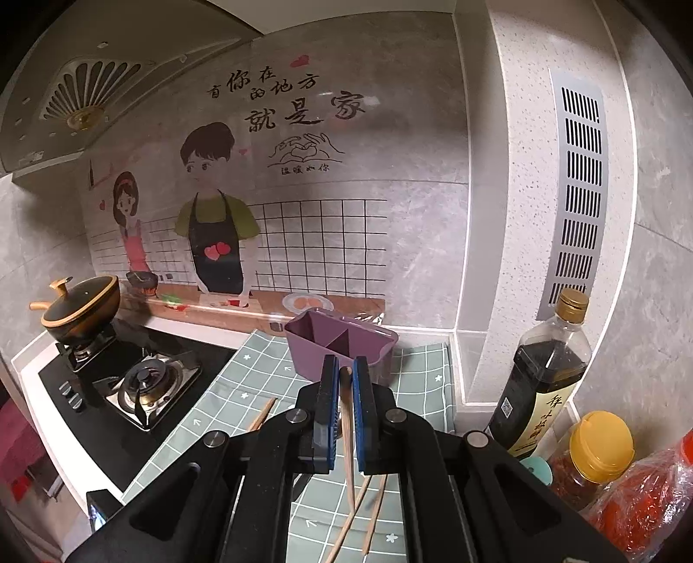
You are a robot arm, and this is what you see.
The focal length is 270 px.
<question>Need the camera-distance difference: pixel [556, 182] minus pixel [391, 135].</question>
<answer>approx. -19.2 cm</answer>
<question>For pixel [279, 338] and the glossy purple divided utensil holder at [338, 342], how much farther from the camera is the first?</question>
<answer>approx. 15.3 cm</answer>
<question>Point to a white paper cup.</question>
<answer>I don't see the white paper cup anywhere in the frame.</answer>
